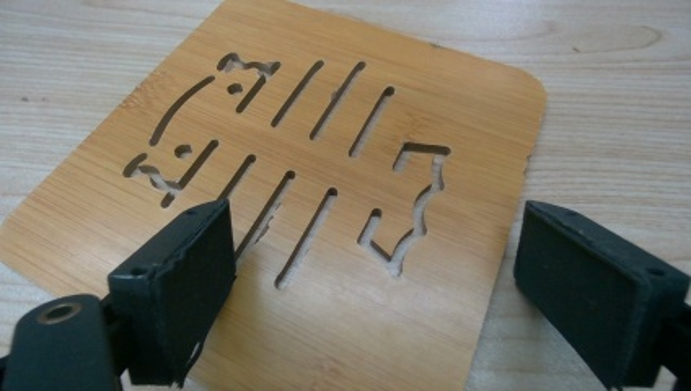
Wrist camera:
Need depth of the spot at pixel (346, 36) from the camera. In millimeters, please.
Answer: ~149 millimeters.
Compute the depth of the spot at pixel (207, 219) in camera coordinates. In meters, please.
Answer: ~0.075 meters.
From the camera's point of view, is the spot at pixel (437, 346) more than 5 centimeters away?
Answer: Yes.
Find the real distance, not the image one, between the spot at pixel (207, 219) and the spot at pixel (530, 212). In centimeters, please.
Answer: ~7.1 centimeters.
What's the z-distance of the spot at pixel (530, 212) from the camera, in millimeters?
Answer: ~80 millimeters.
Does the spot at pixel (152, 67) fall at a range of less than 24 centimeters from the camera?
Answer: Yes.
